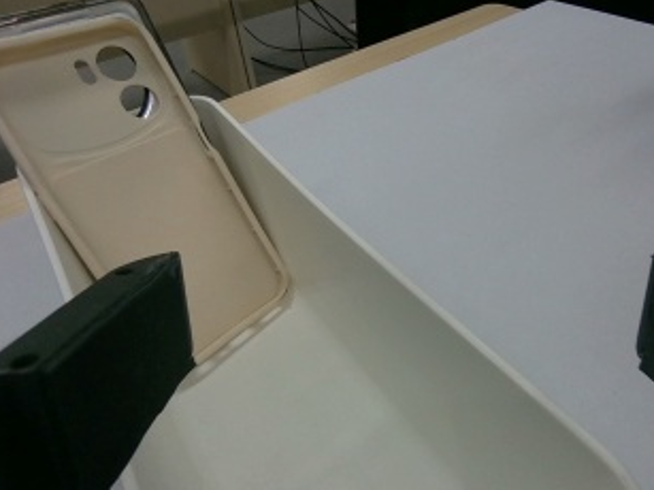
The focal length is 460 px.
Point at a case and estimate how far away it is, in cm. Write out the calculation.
Position in the image: (126, 192)
Edges: (34, 10), (227, 342)
Span in the image = √((227 - 34)² + (342 - 10)²) = 384 px
True span ≈ 18.2 cm
Depth = focal length · true span / span in the image = 460 · 18.2 / 384 = 21.8 cm
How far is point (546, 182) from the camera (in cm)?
34.8
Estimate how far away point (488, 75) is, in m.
0.484
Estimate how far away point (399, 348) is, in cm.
18.5
